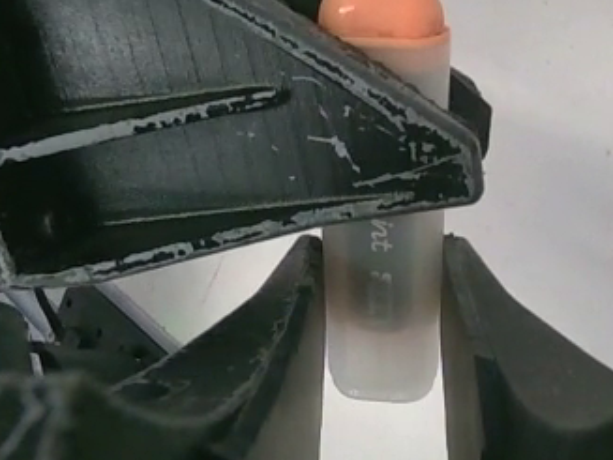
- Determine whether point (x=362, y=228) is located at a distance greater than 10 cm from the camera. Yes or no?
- yes
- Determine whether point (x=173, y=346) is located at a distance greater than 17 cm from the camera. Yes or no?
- yes
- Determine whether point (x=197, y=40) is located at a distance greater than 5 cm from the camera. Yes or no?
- yes
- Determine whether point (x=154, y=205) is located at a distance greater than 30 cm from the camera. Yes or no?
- no
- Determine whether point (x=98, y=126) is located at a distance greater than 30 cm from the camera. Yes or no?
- no
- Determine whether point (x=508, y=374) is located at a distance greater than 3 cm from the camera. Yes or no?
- yes
